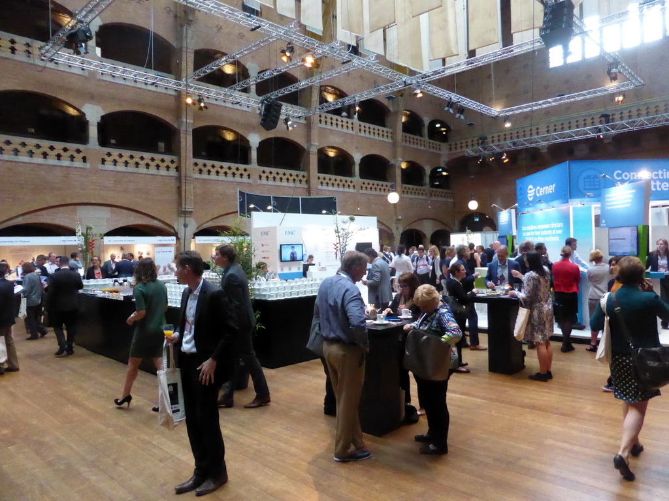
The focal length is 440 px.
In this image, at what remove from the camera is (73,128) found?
1455cm

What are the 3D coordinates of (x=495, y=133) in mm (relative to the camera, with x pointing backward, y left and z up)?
(-20141, -7317, 5328)

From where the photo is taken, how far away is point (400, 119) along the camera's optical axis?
20062mm

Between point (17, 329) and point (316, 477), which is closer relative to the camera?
point (316, 477)

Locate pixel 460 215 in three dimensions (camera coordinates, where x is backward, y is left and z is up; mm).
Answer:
(-22828, -6477, 1800)

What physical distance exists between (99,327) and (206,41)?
10962mm

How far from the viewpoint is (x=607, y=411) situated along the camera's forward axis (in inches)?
149

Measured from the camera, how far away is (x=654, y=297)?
2740 mm

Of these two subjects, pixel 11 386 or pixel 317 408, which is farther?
pixel 11 386

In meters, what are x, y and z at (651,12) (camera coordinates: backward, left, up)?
(-8.66, -6.19, 4.65)

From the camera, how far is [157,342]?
4199 mm

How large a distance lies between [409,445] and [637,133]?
62.3ft

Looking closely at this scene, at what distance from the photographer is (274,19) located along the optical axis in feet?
50.8

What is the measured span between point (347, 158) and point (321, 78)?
727cm

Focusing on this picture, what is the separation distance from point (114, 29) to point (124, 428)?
14.7 metres

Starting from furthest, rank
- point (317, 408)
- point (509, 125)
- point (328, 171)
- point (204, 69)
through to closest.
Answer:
point (328, 171) → point (509, 125) → point (204, 69) → point (317, 408)

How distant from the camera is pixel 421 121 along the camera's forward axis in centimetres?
2166

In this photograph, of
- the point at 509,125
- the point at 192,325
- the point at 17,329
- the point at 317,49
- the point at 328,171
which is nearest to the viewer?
the point at 192,325

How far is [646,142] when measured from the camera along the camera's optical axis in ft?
56.7

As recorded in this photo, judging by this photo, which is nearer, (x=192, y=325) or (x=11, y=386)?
(x=192, y=325)

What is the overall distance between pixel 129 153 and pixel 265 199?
4204mm

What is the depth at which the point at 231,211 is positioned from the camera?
48.9 feet

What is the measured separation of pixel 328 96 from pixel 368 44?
10747mm
